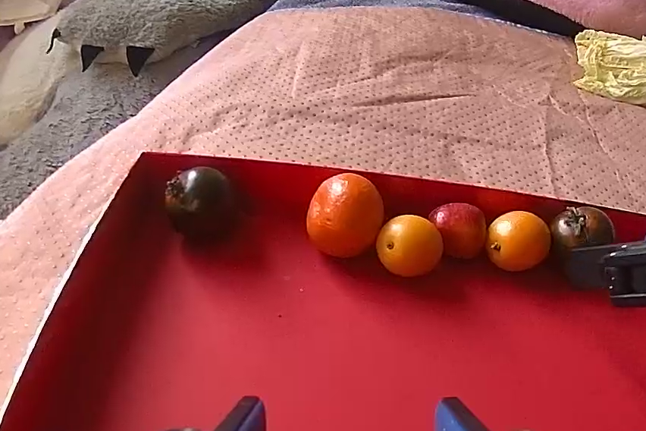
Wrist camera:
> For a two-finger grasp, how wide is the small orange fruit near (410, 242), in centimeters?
3.3 centimeters
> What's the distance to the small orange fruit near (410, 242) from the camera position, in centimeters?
26.5 centimeters
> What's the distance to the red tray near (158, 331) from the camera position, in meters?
0.235 meters
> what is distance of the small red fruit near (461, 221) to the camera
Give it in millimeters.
284 millimeters
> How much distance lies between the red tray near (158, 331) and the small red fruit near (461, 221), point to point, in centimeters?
15.7 centimeters
